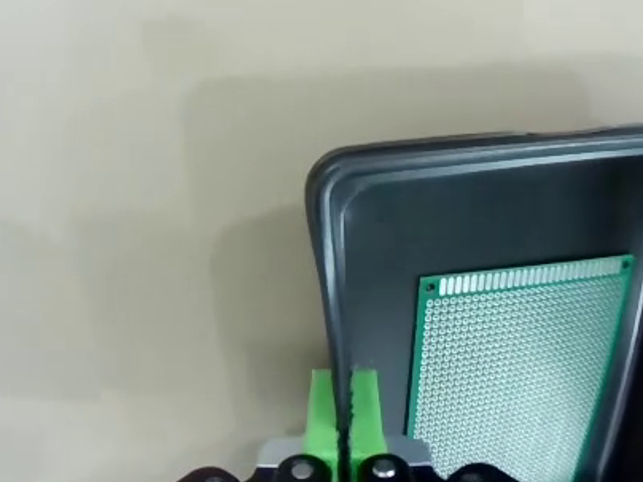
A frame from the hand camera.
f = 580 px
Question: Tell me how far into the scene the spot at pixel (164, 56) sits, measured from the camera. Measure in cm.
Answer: 12.9 centimetres

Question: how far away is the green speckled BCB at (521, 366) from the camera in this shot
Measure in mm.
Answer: 173 millimetres

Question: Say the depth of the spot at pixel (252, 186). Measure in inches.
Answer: 5.7 inches

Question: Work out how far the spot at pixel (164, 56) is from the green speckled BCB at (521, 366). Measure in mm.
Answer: 139 millimetres

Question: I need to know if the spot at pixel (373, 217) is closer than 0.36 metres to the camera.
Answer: yep

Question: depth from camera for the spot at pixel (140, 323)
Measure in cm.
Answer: 15.2 centimetres

